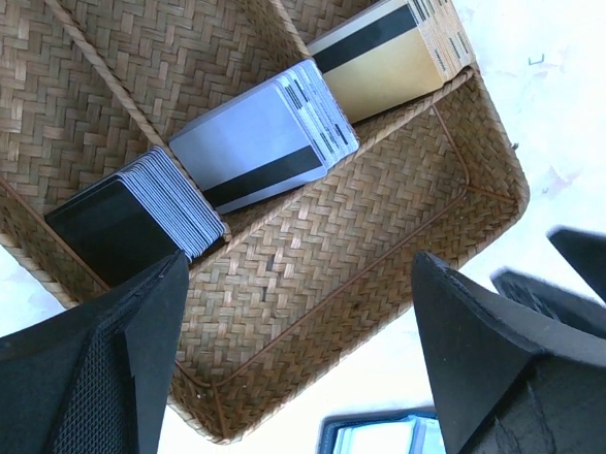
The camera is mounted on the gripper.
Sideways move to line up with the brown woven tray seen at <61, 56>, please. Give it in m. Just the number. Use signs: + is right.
-0.132
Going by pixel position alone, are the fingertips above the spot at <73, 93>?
no
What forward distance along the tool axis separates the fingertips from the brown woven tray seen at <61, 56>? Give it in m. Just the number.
0.141
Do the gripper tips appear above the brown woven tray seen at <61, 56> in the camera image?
no
